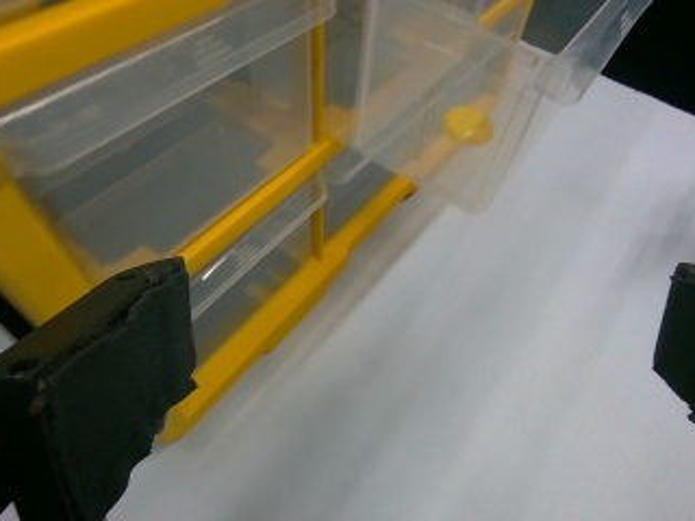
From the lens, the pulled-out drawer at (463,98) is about 171 millimetres away.
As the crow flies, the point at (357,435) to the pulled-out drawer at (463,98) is 190 millimetres.
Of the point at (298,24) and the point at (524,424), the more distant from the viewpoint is the point at (524,424).
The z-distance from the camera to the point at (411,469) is 258 millimetres.
